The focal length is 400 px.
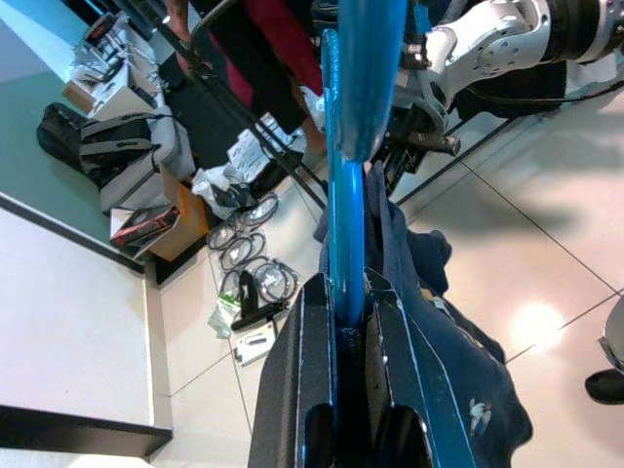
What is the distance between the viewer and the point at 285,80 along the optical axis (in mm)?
1003

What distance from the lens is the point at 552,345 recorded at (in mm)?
888

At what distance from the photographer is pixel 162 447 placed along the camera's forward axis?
1178mm

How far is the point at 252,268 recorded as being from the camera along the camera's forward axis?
139.2cm

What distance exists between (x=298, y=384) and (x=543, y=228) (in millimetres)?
1119

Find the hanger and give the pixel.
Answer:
(345,196)

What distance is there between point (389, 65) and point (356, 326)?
0.174 ft

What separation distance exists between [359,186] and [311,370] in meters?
0.038

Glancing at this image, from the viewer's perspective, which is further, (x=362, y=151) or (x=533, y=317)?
(x=533, y=317)

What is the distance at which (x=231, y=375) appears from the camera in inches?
46.90

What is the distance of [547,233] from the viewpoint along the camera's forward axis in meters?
1.003

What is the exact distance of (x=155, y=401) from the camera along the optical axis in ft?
3.969

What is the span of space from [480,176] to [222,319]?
93.0 cm

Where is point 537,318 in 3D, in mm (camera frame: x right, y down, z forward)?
(526, 205, 926)

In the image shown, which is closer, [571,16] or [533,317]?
[571,16]

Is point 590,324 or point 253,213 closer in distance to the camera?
point 590,324

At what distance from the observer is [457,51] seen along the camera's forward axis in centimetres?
31.3

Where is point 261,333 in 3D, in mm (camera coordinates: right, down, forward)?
(-167, 313, 1205)
